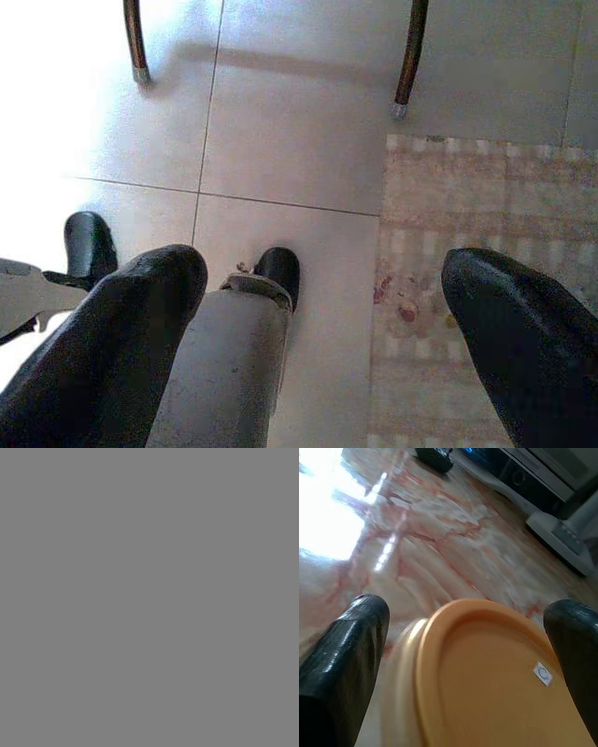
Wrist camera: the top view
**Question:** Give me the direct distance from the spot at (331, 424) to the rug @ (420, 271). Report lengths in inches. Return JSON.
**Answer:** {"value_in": 11.5}

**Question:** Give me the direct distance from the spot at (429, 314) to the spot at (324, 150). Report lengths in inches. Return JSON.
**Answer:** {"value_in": 12.6}

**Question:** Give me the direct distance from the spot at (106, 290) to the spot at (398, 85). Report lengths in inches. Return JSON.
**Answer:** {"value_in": 22.3}

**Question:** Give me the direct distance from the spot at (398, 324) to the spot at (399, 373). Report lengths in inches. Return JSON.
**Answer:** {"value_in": 3.2}

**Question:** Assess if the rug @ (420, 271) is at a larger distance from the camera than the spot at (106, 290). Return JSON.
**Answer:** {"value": true}

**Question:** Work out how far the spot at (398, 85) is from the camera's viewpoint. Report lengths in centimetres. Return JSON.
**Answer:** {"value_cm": 56.2}

